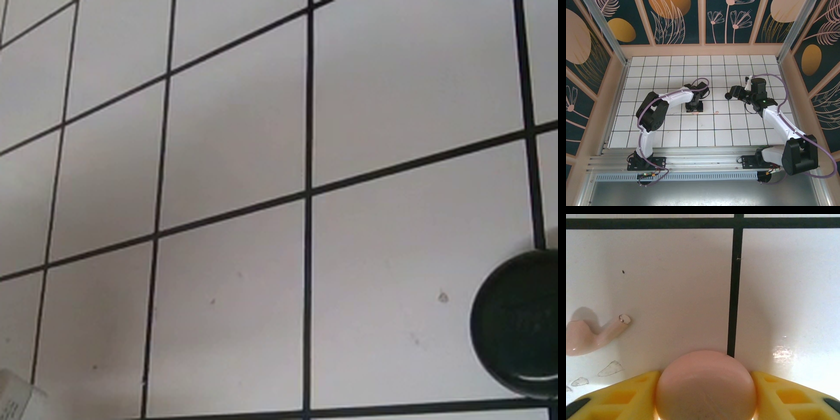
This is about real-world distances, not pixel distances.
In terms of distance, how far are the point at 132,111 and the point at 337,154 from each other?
0.523 ft

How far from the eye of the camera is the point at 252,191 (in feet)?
1.13

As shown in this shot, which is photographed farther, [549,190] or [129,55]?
[129,55]

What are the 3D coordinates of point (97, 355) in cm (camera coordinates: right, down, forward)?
(-10.1, 8.1, 37.7)

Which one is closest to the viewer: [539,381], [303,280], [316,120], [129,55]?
[539,381]

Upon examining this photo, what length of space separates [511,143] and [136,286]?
0.679 ft

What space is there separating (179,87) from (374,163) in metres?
0.15

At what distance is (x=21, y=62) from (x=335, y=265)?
13.73 inches

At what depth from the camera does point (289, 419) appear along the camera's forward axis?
0.946ft

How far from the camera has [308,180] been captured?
1.069 ft

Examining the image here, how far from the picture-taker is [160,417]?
334mm

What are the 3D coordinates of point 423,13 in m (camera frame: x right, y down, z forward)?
(0.063, -0.085, 0.318)

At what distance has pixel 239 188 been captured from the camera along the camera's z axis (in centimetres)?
35.2

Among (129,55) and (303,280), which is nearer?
(303,280)

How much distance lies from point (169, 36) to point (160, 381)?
20.8 centimetres

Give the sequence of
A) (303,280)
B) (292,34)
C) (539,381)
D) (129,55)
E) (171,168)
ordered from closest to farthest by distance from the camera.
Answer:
(539,381) < (303,280) < (292,34) < (171,168) < (129,55)

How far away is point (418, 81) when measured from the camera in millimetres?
307

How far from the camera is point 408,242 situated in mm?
283

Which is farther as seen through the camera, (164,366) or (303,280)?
(164,366)

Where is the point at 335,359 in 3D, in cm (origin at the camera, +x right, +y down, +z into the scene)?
(2.3, 6.2, 28.5)

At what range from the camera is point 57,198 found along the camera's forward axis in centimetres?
45.0

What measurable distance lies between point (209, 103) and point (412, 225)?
0.15 metres

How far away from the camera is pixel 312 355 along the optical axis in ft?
0.96
